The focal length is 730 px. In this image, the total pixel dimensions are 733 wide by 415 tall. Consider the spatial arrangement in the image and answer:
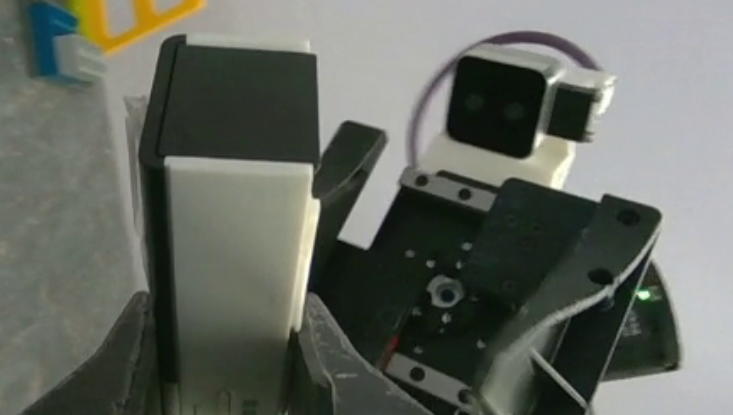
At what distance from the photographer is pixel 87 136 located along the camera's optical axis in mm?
723

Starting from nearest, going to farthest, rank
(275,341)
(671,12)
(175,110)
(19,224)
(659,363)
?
(175,110) → (275,341) → (659,363) → (19,224) → (671,12)

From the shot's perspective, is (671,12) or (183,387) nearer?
(183,387)

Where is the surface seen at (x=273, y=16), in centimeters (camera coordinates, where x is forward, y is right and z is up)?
(86.1, -11.3, 22.7)

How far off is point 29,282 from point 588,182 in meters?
0.622

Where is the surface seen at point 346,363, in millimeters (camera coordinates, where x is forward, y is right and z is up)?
(103, -3, -22)

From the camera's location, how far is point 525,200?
0.309m

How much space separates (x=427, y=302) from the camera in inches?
12.09

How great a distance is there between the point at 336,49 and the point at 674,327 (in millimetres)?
592

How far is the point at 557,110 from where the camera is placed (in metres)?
0.329

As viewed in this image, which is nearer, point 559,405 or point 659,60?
point 559,405

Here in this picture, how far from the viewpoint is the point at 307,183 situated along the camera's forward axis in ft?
0.307

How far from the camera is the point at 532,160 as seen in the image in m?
0.336

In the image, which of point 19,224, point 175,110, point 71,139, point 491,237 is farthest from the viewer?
point 71,139

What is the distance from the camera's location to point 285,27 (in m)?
0.862

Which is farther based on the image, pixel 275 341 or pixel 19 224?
pixel 19 224

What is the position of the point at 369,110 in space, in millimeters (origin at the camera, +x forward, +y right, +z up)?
(871, 0, 113)

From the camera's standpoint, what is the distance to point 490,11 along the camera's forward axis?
34.30 inches

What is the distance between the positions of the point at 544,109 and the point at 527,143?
0.016m

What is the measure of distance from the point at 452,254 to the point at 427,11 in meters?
0.605

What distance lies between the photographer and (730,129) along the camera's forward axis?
0.884 m

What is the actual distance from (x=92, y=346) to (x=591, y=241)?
524 millimetres

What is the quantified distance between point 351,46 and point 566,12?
0.243 meters
